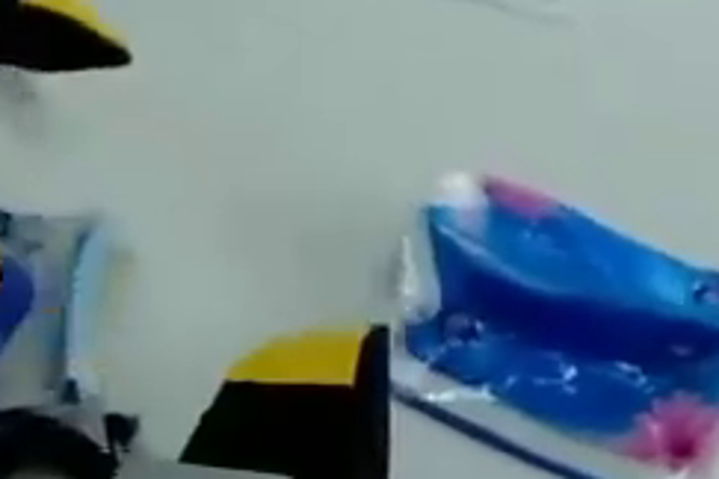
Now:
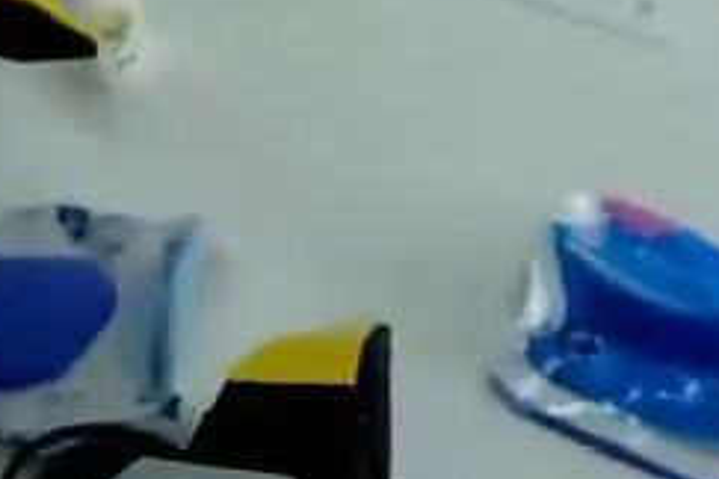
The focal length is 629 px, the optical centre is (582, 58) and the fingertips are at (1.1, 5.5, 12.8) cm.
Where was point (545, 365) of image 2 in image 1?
[425, 351]
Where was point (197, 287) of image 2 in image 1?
[101, 278]
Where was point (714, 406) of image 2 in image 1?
[596, 394]
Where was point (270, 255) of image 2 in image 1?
[173, 247]
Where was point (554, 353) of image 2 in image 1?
[433, 339]
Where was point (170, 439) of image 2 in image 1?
[66, 422]
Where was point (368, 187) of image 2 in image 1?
[267, 178]
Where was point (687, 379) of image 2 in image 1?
[566, 365]
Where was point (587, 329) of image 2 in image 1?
[467, 315]
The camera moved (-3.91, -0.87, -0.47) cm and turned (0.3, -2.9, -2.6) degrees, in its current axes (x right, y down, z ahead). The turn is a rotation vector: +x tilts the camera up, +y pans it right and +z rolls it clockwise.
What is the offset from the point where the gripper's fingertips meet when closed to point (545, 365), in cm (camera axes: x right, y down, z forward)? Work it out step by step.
Same point in image 1: (425, 351)
Lens distortion: too large to triangulate
Depth: about 21.7 cm
Right of the camera: about -1.4 cm
Down from the camera: about 11.6 cm
Offset = (right, down, depth) - fingertips = (-1.4, 11.6, 21.7) - (1.1, 5.5, 12.8) = (-2.5, 6.1, 8.9) cm
Between the fingers? no
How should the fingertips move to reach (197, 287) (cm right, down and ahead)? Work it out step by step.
Same point in image 1: (101, 278)
Lens distortion: too large to triangulate
Depth: about 22.5 cm
Right of the camera: about -16.9 cm
Down from the camera: about 10.1 cm
Offset = (right, down, depth) - fingertips = (-16.9, 10.1, 22.5) - (1.1, 5.5, 12.8) = (-18.0, 4.6, 9.7) cm
Between the fingers? no
